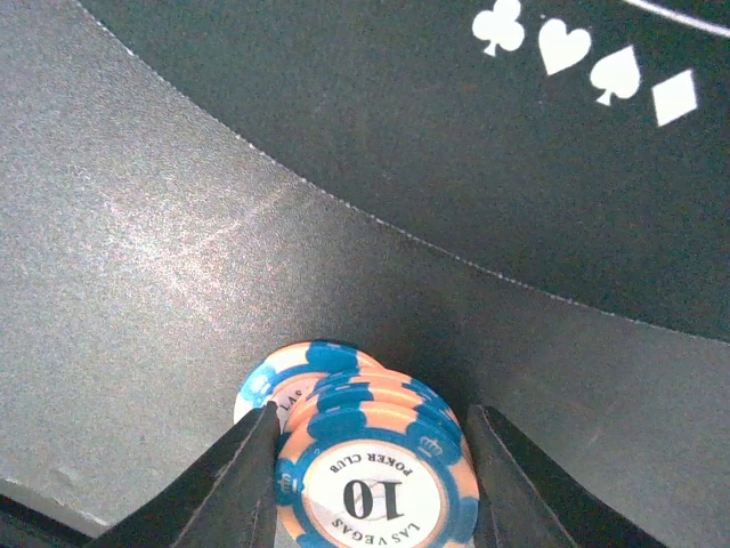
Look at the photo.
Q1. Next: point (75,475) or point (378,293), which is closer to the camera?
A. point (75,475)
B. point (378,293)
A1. B. point (378,293)

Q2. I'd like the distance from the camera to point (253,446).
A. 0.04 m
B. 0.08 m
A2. B. 0.08 m

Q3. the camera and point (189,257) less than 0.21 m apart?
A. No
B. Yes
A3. B. Yes

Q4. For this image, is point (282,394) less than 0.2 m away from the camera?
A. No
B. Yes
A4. B. Yes

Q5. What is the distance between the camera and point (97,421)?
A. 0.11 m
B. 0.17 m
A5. A. 0.11 m

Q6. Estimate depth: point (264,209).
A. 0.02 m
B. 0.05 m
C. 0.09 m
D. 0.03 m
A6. C. 0.09 m

